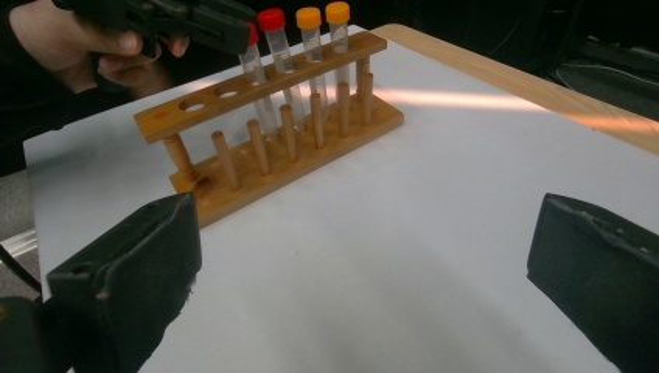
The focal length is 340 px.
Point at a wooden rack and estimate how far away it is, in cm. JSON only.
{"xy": [251, 168], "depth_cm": 32.0}
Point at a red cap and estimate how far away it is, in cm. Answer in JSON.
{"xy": [271, 17], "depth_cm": 27.0}
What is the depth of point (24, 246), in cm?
108.8
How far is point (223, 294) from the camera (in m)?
0.246
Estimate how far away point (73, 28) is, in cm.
24.0
